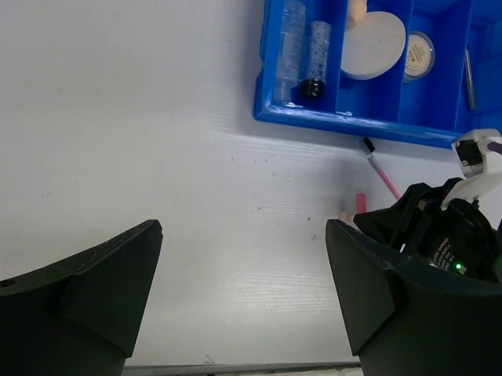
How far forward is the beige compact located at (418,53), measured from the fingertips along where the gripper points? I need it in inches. ~12in.
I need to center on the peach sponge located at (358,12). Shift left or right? Right.
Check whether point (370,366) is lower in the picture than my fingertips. Yes.
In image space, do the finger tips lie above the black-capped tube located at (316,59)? No.
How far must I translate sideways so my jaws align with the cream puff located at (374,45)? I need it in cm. 15cm to the right.
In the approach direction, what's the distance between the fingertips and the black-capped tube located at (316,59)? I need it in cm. ~27cm.
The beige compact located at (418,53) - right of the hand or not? Yes.
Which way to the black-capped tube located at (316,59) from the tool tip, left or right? Right.
